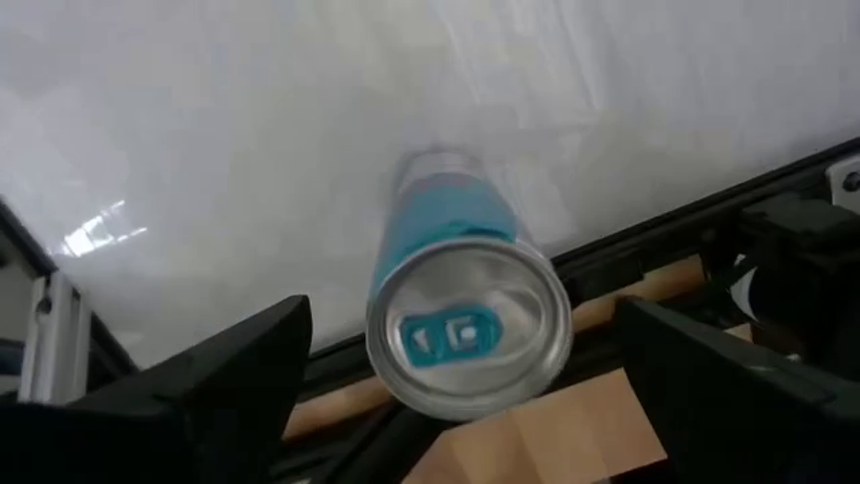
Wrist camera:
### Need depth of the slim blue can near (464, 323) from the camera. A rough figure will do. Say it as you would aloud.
four inches

